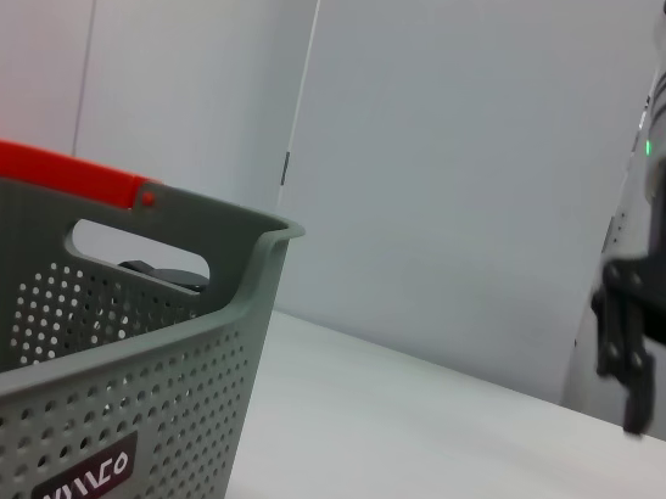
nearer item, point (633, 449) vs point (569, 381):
point (633, 449)
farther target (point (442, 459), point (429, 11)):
point (429, 11)
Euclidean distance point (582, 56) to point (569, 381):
36.8 cm
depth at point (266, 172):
88.9 cm
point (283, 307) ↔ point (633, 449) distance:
44.3 cm
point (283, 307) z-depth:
97.0 cm
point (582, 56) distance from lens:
82.7 cm
